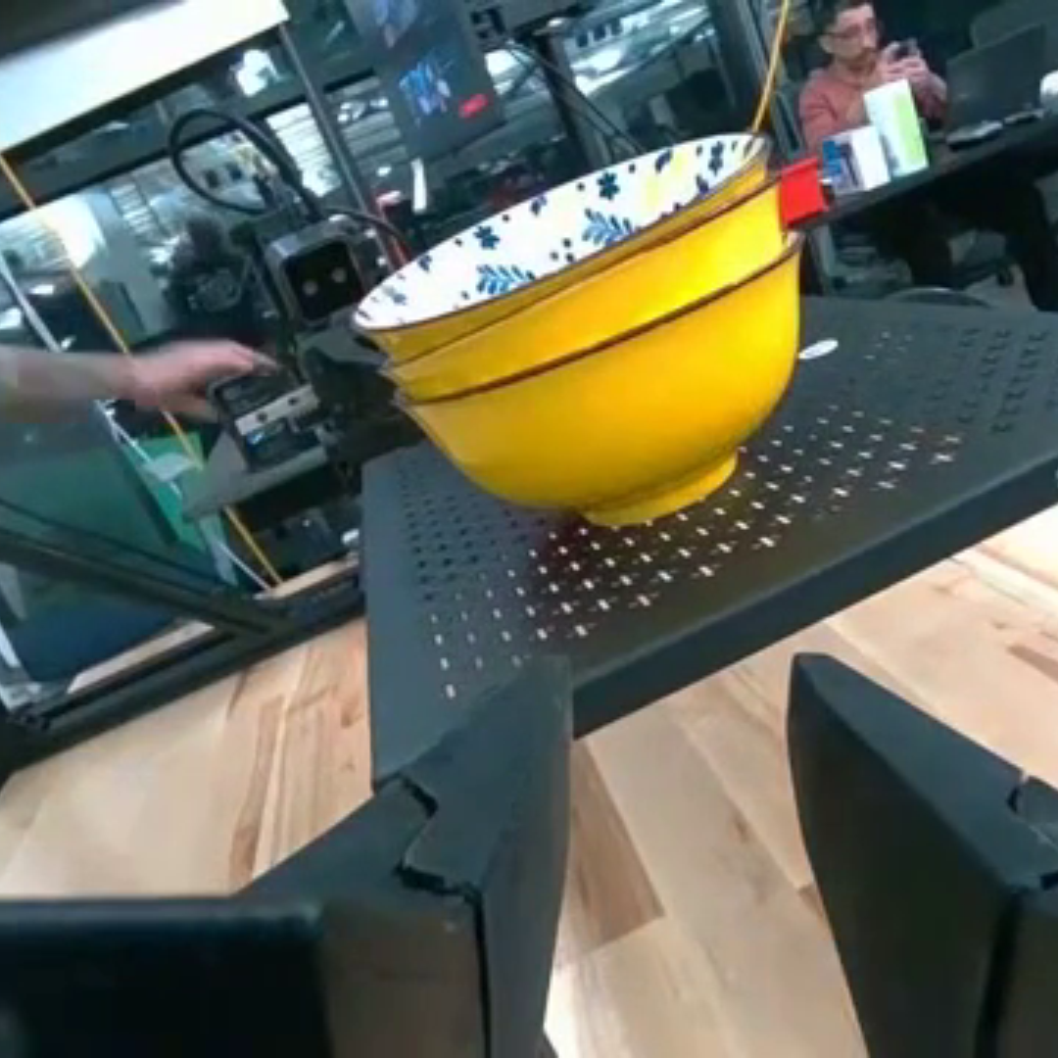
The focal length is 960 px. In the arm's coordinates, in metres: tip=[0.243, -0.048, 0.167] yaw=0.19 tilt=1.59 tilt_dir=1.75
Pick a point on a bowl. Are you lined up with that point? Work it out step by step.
Bowl: at (598, 436)
Where the gripper would land, going straight down: below the picture
Gap right in the picture ≈ -0.010 m
Gap up in the picture ≈ 0.124 m
Picture right, in the arm's axes = (cos(yaw), sin(yaw)) = (cos(0.19), sin(0.19)) = (0.982, 0.189)
Picture up, in the arm's axes = (-sin(yaw), cos(yaw)) = (-0.189, 0.982)
Move = gap right · picture right + gap up · picture up = -0.010 · (0.982, 0.189) + 0.124 · (-0.189, 0.982) = (-0.033, 0.120) m
New position = tip + move = (0.243, -0.048) + (-0.033, 0.120) = (0.210, 0.072) m
Distance to move = √((-0.033)² + 0.120²) = 0.124 m
Lined up (within 0.02 m)? 0.124 ≥ 0.02, so no
